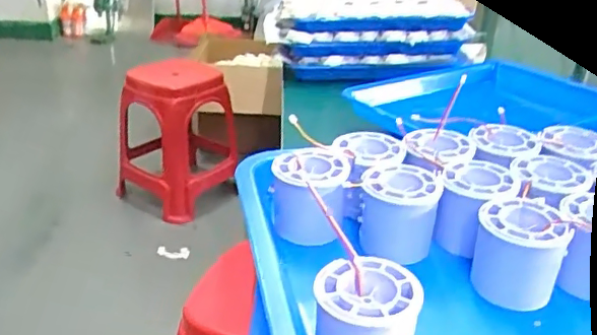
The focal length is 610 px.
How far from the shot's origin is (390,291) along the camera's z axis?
319 millimetres

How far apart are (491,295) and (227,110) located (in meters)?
1.76

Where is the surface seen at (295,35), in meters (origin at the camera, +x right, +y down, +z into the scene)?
(-0.004, -0.231, 1.059)

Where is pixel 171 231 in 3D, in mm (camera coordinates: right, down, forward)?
(-417, 211, 1984)

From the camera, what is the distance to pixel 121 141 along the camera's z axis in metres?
2.10

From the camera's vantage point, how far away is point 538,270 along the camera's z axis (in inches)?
14.36

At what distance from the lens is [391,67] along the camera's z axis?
1.09m

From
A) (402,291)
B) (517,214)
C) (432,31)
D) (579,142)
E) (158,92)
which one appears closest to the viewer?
(402,291)

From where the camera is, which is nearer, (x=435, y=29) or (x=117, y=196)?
(x=435, y=29)

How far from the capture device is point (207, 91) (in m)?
1.94

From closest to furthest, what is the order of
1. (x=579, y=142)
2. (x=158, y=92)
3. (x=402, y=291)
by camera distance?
(x=402, y=291), (x=579, y=142), (x=158, y=92)

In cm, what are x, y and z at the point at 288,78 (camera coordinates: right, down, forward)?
(-1.8, -16.7, 113.7)

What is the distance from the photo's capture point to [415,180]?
0.42 meters

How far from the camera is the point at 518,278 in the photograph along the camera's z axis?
1.228 ft

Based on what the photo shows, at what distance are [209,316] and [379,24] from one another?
0.59 meters

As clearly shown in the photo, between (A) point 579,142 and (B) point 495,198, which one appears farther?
(A) point 579,142

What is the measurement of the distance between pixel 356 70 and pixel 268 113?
1.18 m

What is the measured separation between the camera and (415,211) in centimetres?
40.2

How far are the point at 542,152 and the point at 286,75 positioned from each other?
0.71 m

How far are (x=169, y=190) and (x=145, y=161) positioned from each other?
0.29 metres

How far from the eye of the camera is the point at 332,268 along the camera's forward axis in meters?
0.33

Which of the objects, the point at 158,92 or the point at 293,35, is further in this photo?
the point at 158,92

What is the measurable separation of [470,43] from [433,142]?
76.9 cm
